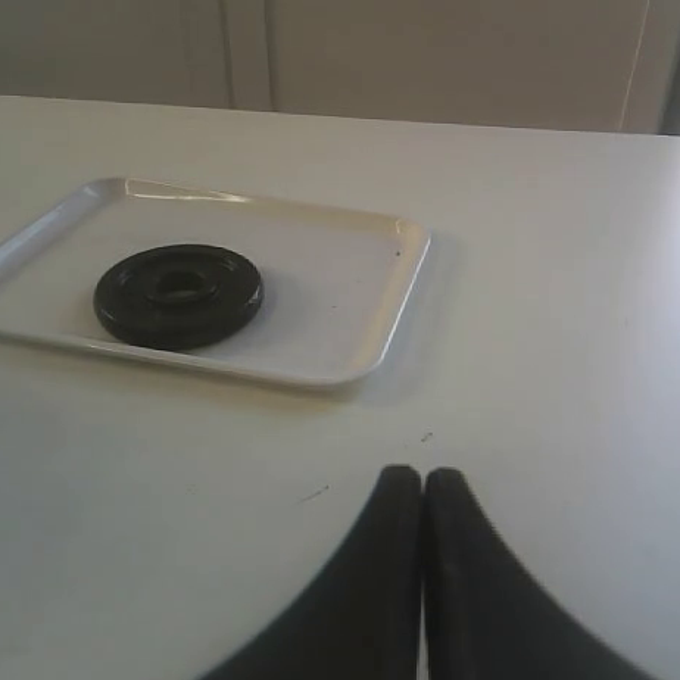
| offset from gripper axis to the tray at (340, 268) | Left by 4.6 cm; down by 5.7 cm. |
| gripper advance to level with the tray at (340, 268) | 34.3 cm. |
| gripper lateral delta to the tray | Left by 4.6 cm. |
